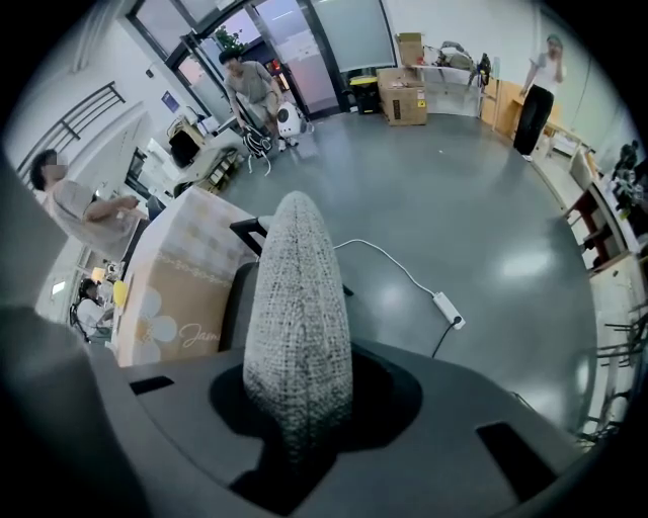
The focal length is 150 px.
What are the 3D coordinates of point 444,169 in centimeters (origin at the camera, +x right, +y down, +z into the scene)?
(105.1, -78.3, 95.9)

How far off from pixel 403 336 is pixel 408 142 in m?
1.798

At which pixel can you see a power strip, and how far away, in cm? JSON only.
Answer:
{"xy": [446, 310], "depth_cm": 59.4}

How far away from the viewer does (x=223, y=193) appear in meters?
2.105

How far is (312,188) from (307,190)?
0.169 ft

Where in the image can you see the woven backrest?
(299, 303)

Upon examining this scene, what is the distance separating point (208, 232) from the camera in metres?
0.359

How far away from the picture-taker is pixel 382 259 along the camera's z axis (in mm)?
844

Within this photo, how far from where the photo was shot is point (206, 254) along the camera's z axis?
1.162 ft

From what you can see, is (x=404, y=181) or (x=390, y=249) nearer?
(x=390, y=249)

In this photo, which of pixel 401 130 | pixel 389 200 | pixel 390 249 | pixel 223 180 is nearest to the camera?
pixel 390 249

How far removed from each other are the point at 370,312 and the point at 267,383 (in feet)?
2.510

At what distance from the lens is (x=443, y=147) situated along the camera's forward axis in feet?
3.481

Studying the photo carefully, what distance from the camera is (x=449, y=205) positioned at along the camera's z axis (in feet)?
2.731

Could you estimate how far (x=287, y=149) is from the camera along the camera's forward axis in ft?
6.520

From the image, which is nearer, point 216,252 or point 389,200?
point 216,252

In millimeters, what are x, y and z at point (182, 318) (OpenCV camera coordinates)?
(-324, 132, 277)

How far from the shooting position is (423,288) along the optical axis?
701mm

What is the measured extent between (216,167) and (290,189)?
5.798ft
